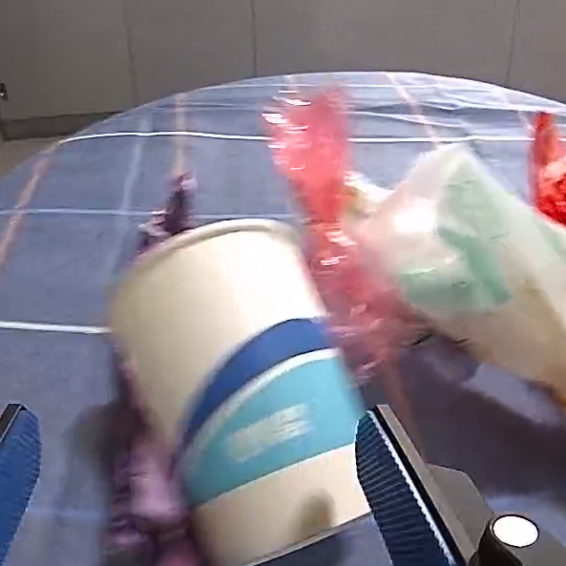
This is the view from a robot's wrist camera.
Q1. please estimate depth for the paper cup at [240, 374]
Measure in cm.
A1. 14.5 cm

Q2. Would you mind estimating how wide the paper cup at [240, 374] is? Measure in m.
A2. 0.054 m

